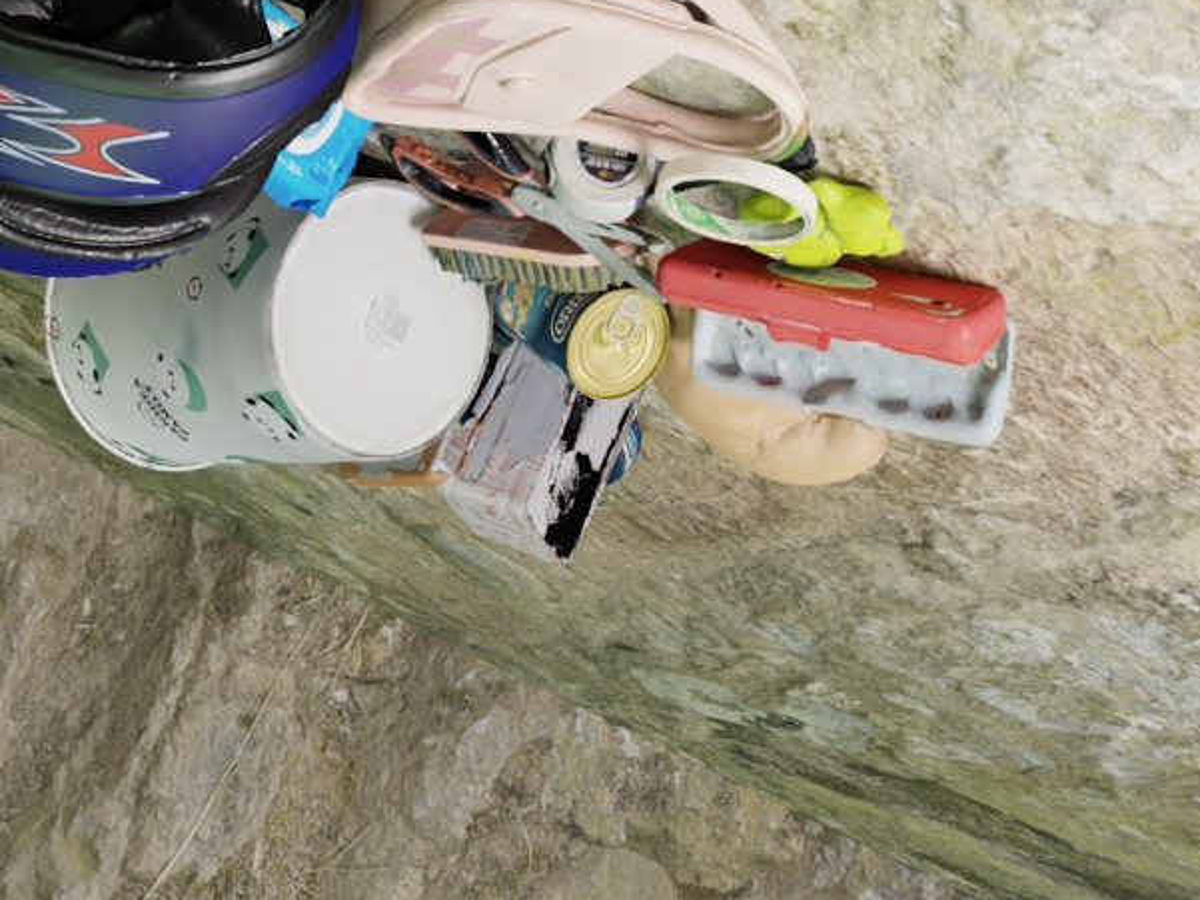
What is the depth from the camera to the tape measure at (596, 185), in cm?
101.7
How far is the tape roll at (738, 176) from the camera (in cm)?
97.3
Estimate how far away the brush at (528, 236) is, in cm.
116.1
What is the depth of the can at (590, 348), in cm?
119.9
